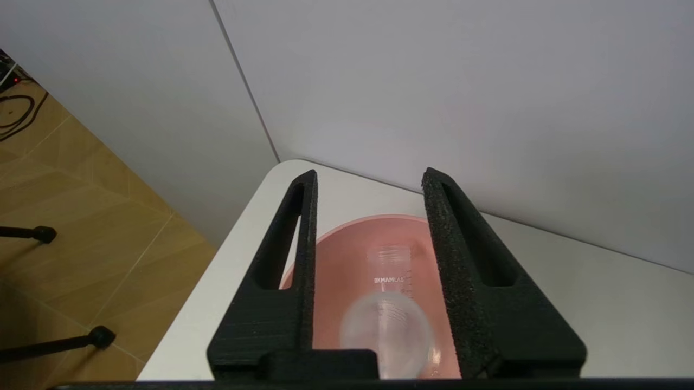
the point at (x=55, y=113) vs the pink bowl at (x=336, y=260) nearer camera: The pink bowl at (x=336, y=260).
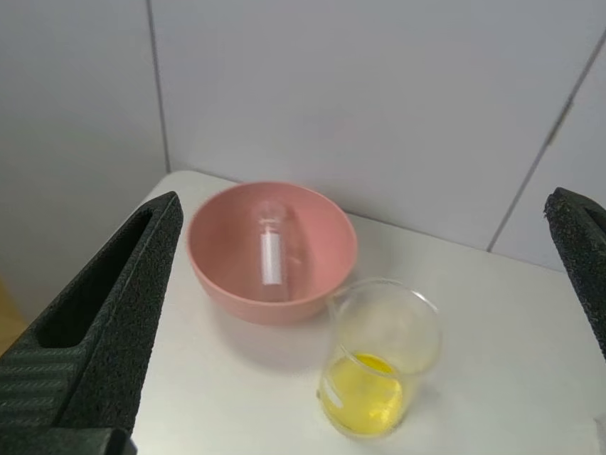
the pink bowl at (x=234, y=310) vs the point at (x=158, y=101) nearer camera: The pink bowl at (x=234, y=310).
